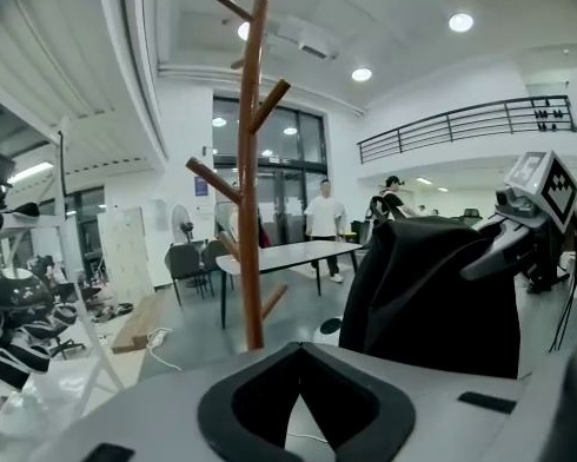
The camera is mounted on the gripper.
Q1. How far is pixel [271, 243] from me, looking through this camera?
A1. 4.83 m.

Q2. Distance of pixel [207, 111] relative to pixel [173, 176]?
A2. 1.83 m.

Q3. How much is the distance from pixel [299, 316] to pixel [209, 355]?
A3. 0.98 m.

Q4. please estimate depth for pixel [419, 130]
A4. 3.99 m.

